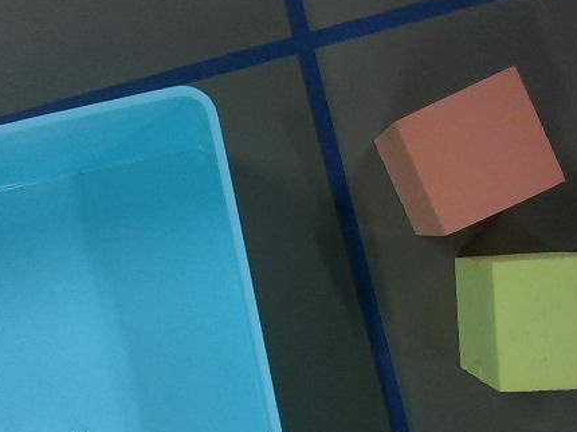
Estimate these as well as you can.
the orange cube seen at (473, 154) span across: 7.5 centimetres.
